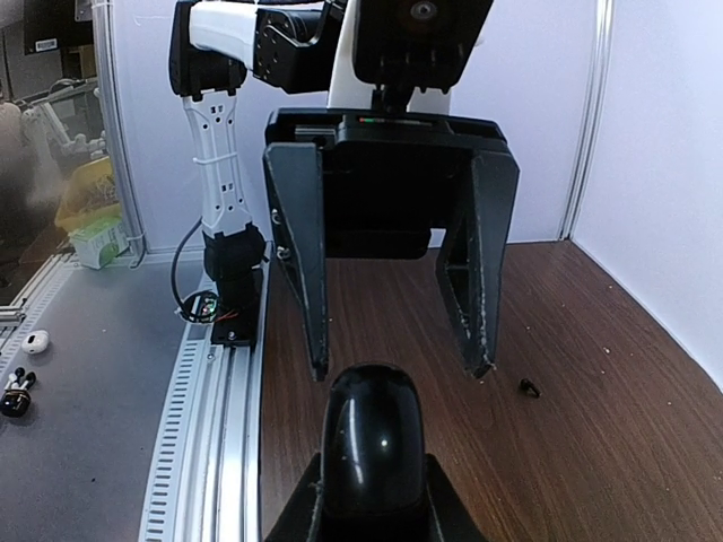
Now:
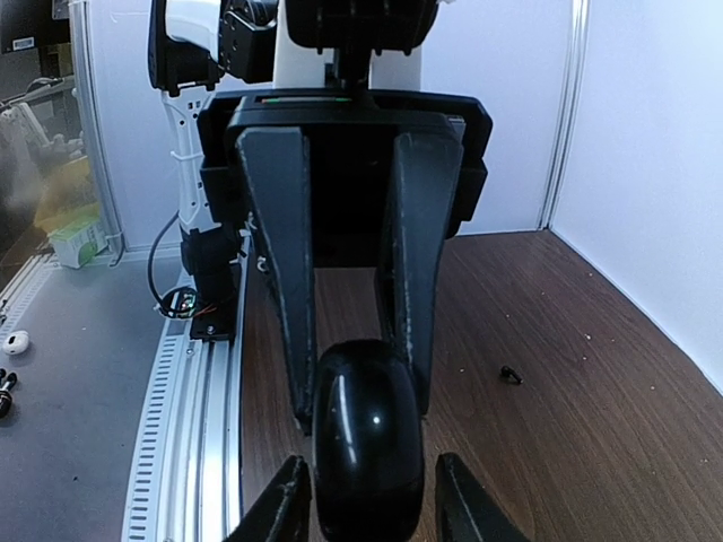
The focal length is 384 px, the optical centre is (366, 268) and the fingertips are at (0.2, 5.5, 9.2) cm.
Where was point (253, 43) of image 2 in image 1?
[296, 58]
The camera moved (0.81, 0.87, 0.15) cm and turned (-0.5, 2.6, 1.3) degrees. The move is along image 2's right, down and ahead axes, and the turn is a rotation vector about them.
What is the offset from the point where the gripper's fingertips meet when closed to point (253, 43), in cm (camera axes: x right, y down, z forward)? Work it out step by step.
Same point in image 1: (296, 58)
Lens distortion: too large to triangulate
Depth by eye ≈ 18.2 cm
Right of the camera ≈ -6.3 cm
Down from the camera ≈ -12.5 cm
Offset = (right, down, depth) - fingertips = (-6.3, -12.5, 18.2) - (0.2, 5.5, 9.2) = (-6.5, -18.0, 9.0) cm
Between the fingers? no
